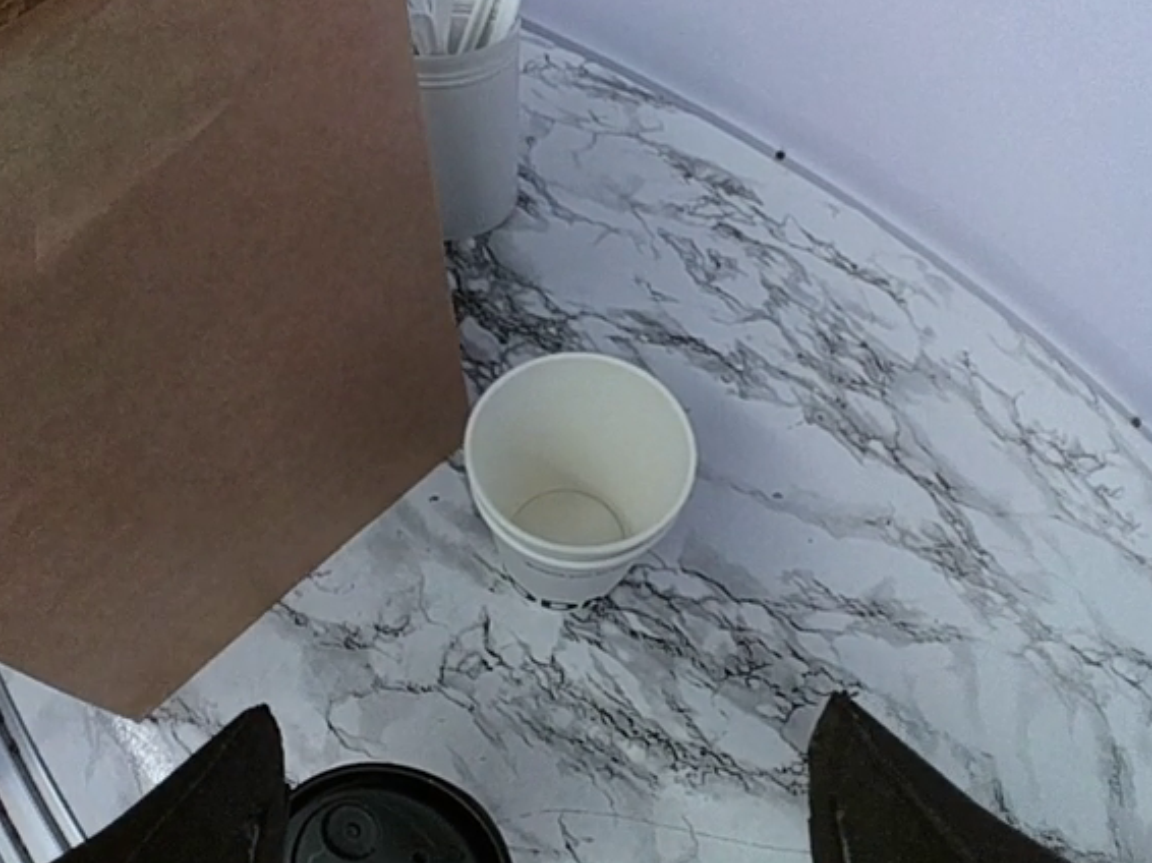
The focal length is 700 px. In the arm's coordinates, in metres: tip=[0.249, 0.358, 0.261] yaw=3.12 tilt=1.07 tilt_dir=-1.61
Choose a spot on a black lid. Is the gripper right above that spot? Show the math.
Black lid: at (375, 827)
Going straight down, the gripper lands at: (528, 806)
Error right in the image ≈ -0.050 m
Error up in the image ≈ -0.013 m
Image right, in the arm's axes = (cos(yaw), sin(yaw)) = (cos(3.12), sin(3.12)) = (-1.000, 0.022)
Image up, in the arm's axes = (-sin(yaw), cos(yaw)) = (-0.022, -1.000)
Move = error right × image right + error up × image up = -0.050 × (-1.000, 0.022) + (-0.013) × (-0.022, -1.000) = (0.050, 0.012) m
New position = tip + move = (0.249, 0.358) + (0.050, 0.012) = (0.299, 0.370) m
Length of the move = √(0.050² + 0.012²) = 0.051 m
Lined up (within 0.02 m)? 0.051 ≥ 0.02, so no
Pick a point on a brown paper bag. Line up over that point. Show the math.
Brown paper bag: at (184, 344)
Going straight down, the gripper lands at: (528, 806)
Error right in the image ≈ -0.116 m
Error up in the image ≈ 0.126 m
Image right, in the arm's axes = (cos(yaw), sin(yaw)) = (cos(3.12), sin(3.12)) = (-1.000, 0.022)
Image up, in the arm's axes = (-sin(yaw), cos(yaw)) = (-0.022, -1.000)
Move = error right × image right + error up × image up = -0.116 × (-1.000, 0.022) + 0.126 × (-0.022, -1.000) = (0.113, -0.129) m
New position = tip + move = (0.249, 0.358) + (0.113, -0.129) = (0.362, 0.229) m
Length of the move = √(0.113² + (-0.129)²) = 0.171 m
Already lined up (within 0.02 m)? 0.171 ≥ 0.02, so no
